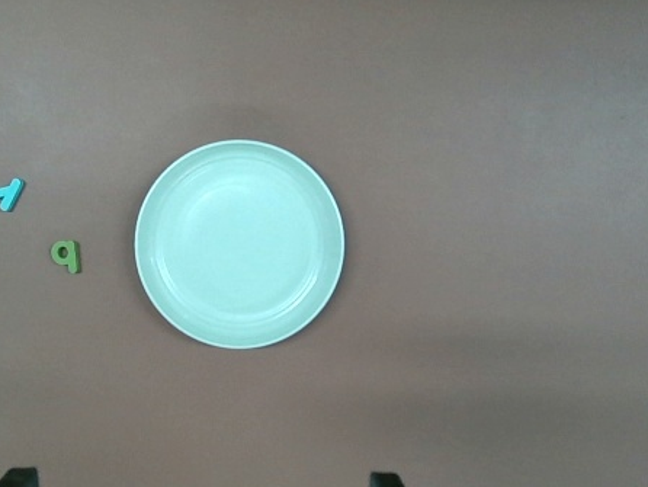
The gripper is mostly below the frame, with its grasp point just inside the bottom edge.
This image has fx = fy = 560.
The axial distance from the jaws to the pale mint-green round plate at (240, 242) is 40.0 cm.
